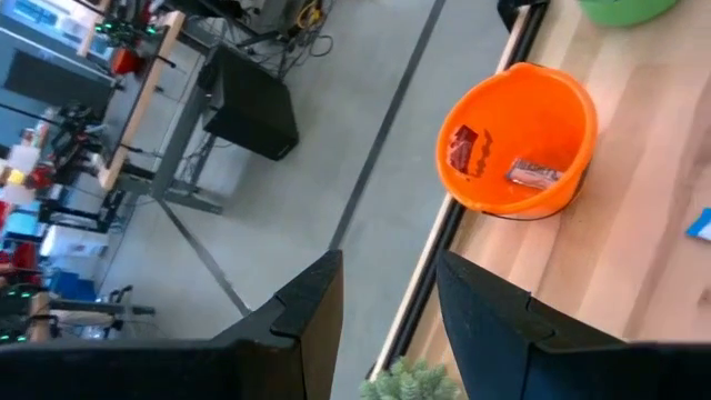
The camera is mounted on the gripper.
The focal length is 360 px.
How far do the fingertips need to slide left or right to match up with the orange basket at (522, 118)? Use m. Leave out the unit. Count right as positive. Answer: +0.197
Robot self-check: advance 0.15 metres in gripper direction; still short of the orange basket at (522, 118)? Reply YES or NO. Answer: YES
